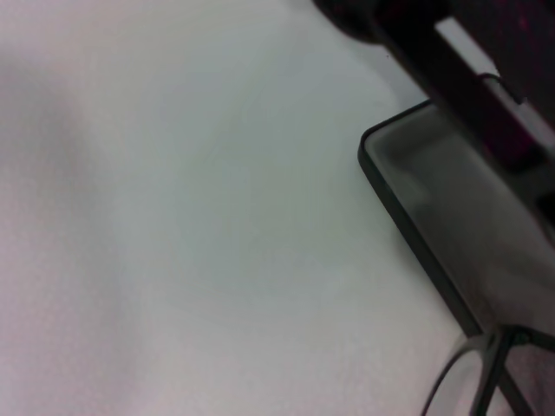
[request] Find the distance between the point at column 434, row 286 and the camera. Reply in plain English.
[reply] The point at column 434, row 286 appears at a camera distance of 20.7 centimetres.
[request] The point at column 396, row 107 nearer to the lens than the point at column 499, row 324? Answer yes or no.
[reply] no
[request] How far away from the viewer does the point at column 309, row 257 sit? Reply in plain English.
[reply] From where the picture was taken, the point at column 309, row 257 is about 20.9 centimetres away.
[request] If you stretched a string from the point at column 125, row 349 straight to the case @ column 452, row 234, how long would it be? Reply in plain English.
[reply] The distance separating the point at column 125, row 349 and the case @ column 452, row 234 is roughly 13.1 centimetres.
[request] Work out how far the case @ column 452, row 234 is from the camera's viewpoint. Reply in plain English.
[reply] In this image, the depth of the case @ column 452, row 234 is roughly 20.3 centimetres.
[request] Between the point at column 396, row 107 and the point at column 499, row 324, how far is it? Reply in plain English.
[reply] From the point at column 499, row 324 to the point at column 396, row 107 it is 9.7 centimetres.
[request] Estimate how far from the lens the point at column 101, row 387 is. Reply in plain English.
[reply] The point at column 101, row 387 sits 19.4 centimetres from the camera.
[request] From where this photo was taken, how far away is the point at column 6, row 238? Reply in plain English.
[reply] The estimated depth of the point at column 6, row 238 from the camera is 20.9 centimetres.
